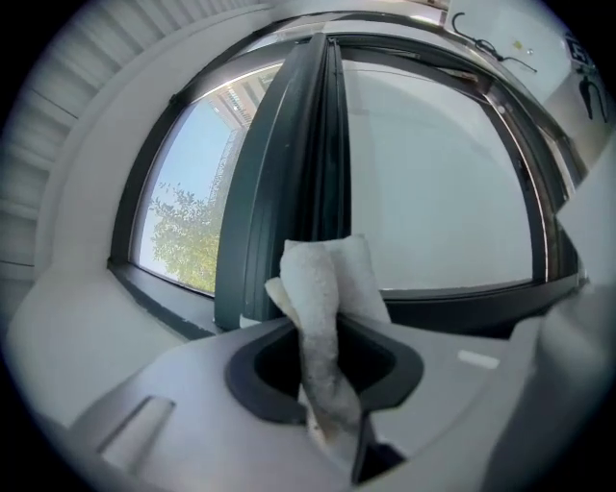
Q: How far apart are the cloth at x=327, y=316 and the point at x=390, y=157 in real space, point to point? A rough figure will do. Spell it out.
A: Twenty-nine centimetres
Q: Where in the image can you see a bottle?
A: Not in the image
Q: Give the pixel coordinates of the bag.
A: Not in view
